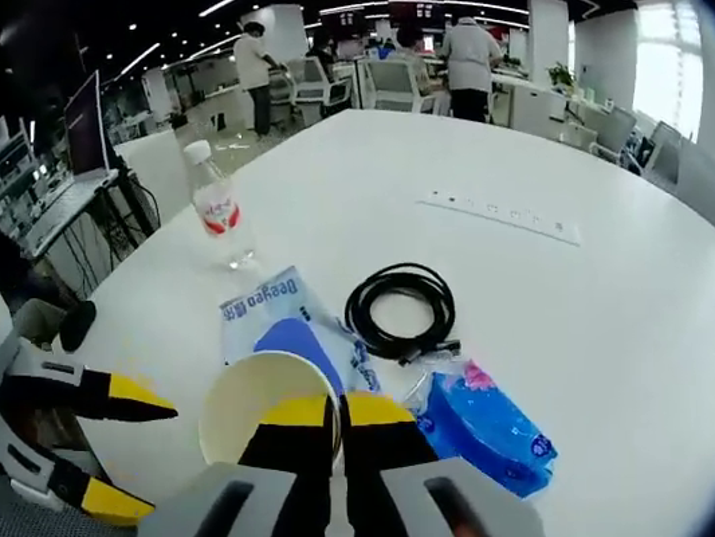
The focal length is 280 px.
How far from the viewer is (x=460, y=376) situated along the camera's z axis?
0.685 feet

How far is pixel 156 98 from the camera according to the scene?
3.831 meters

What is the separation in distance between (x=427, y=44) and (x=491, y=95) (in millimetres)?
899

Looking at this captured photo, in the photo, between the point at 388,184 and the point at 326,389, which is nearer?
the point at 326,389

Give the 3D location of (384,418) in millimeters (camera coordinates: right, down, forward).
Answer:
(11, 54, 93)

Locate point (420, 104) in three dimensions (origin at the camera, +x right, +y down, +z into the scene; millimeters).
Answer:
(532, -1328, 1987)

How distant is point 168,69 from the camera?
3676mm

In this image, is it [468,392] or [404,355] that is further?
[404,355]

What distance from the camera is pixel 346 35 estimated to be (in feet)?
8.533

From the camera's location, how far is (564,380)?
8.33 inches

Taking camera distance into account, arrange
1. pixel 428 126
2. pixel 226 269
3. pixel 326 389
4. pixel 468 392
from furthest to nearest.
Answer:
1. pixel 428 126
2. pixel 226 269
3. pixel 468 392
4. pixel 326 389

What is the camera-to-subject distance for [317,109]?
2.856 m

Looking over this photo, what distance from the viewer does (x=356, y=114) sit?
924 millimetres

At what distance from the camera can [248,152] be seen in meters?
2.943

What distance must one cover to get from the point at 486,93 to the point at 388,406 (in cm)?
275.2

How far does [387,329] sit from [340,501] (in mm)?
170

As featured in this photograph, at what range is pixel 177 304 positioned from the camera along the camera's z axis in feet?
1.065

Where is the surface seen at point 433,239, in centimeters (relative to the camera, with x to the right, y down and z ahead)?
(10.5, -4.0, 37.8)

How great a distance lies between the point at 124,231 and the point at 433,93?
2.543m

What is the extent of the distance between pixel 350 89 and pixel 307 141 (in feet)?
8.435

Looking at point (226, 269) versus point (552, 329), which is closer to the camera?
point (552, 329)

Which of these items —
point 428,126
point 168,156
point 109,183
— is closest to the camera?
point 109,183

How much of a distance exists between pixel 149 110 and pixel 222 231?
20.413 ft
